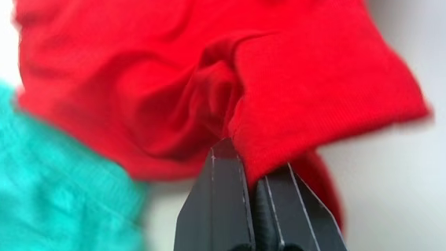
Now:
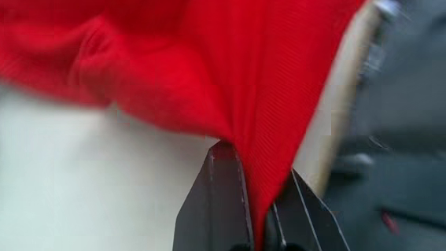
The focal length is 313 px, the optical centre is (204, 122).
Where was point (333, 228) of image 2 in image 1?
on the gripper
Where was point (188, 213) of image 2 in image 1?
on the gripper
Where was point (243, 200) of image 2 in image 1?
on the gripper
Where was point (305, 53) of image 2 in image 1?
moved
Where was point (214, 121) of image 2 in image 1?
moved
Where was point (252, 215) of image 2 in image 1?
on the gripper
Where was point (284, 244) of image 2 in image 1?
on the gripper
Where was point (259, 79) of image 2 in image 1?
moved
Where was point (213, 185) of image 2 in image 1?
on the gripper
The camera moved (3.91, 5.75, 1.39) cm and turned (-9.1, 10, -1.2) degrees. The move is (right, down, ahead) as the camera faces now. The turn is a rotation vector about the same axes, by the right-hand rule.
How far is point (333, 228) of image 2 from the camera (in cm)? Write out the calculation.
Same point in image 1: it moves with the camera, so can't triangulate
Depth ≈ 6.1 cm
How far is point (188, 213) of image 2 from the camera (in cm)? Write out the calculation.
Same point in image 1: it moves with the camera, so can't triangulate
Depth ≈ 6.5 cm
